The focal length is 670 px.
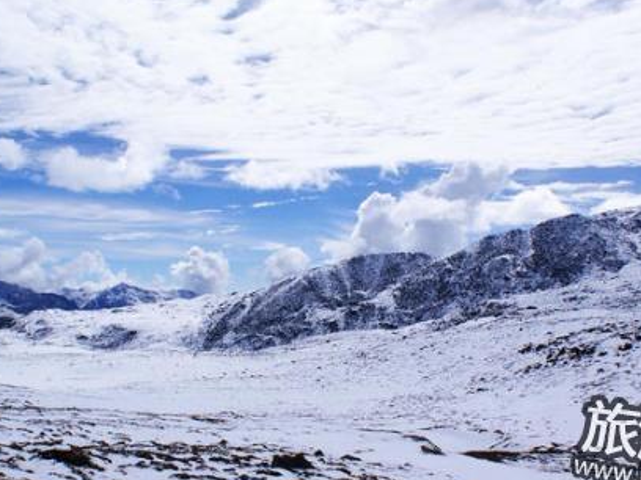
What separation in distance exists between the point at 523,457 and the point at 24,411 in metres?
27.0

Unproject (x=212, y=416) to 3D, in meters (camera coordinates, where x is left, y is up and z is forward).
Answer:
(7.05, -11.55, 43.29)

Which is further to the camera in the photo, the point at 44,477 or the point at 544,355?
the point at 544,355

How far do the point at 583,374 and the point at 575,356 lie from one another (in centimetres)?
479

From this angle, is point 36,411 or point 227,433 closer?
point 227,433

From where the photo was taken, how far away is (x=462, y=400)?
46.7 metres

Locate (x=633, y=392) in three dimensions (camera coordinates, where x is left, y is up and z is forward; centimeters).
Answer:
(-1709, -838, 3725)

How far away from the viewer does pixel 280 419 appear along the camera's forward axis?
42.1m

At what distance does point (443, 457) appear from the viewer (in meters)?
28.4

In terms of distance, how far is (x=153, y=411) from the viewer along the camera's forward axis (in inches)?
1812

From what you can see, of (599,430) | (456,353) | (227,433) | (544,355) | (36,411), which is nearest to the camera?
(599,430)

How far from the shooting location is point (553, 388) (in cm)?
4274

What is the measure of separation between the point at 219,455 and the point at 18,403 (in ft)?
89.8

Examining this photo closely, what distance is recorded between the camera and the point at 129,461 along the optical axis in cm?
1950

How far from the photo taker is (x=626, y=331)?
52099 mm

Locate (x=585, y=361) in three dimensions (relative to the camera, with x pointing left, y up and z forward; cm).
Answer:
(-1792, -827, 4611)

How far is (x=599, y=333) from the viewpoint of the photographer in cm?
5488

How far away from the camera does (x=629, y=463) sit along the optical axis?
24.5m

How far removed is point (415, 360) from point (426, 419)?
24.0 m

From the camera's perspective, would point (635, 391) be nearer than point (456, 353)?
Yes

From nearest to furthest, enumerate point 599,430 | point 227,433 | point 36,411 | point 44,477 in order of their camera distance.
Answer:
point 44,477 < point 599,430 < point 227,433 < point 36,411

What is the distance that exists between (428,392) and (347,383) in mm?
11907

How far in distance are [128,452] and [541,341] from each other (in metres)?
47.0
